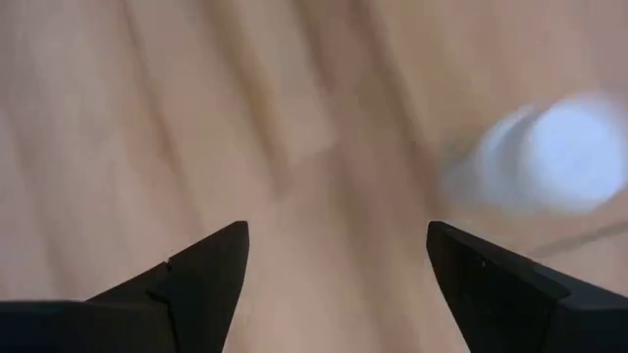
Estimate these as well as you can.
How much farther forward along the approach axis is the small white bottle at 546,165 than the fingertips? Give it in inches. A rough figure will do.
1 inch

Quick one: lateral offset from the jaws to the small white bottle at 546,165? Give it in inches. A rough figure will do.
right 3 inches

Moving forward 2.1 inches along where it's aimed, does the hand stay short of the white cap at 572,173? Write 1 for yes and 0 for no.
0

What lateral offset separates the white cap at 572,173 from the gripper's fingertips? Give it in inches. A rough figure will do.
right 4 inches

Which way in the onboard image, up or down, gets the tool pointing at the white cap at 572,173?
up

